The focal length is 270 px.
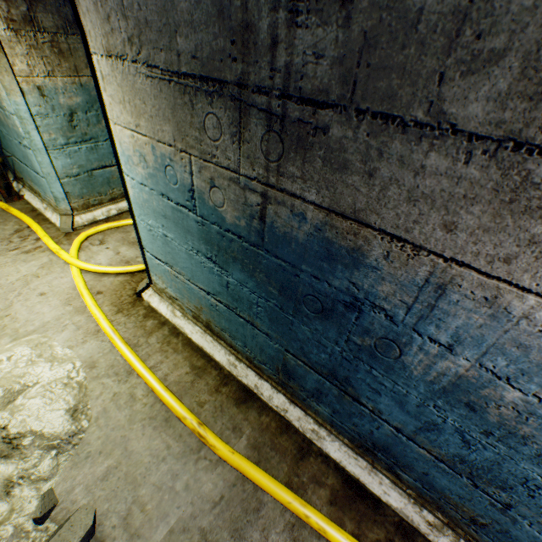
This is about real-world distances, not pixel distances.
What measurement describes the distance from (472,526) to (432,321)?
1.26 m

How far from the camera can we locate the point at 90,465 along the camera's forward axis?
1.66 meters

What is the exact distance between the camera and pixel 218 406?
1.99 metres

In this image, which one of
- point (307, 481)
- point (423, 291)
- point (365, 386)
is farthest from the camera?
point (307, 481)

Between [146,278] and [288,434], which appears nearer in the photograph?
[288,434]

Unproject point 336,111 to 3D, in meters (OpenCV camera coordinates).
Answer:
(0.20, -0.50, 0.84)

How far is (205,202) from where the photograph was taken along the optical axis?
4.85 ft

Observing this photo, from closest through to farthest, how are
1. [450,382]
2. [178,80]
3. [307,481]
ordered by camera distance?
1. [450,382]
2. [178,80]
3. [307,481]

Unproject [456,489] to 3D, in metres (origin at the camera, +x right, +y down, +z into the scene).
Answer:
(0.90, 1.06, 1.32)

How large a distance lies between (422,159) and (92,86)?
12.3ft

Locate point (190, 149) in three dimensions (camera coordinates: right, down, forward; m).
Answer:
(-0.40, -0.60, 1.35)

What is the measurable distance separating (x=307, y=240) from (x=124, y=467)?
1.77 meters

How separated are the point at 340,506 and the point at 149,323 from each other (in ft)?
6.51

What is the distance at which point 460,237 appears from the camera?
31.3 inches

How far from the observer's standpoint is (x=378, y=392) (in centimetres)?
133

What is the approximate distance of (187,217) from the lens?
1.66 m

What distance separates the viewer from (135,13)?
45.2 inches

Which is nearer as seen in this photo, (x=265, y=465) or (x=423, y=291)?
(x=423, y=291)

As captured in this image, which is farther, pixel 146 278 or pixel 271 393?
pixel 146 278

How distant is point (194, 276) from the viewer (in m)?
1.98

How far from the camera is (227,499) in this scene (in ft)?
5.22

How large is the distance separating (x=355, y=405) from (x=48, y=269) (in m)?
3.27

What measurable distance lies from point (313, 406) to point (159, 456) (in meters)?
1.03
